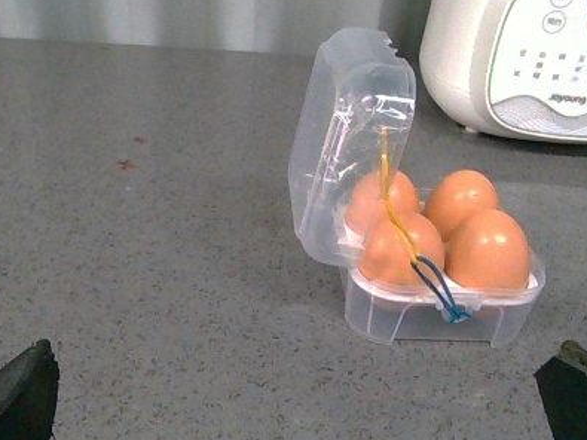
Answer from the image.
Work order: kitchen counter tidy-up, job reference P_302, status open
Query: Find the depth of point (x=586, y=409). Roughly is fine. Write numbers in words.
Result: Ninety-two millimetres
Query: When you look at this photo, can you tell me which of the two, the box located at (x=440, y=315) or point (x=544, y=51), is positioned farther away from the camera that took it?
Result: Point (x=544, y=51)
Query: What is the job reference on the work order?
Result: P_302
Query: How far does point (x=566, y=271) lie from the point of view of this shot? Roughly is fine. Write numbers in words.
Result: Three hundred eighty-nine millimetres
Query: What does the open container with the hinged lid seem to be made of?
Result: Clear plastic
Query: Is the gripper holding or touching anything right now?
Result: No, the gripper's fingers are open and aren't holding or touching any object.
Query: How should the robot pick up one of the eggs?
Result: Grip it gently with light, even pressure so the shell doesn't crack.
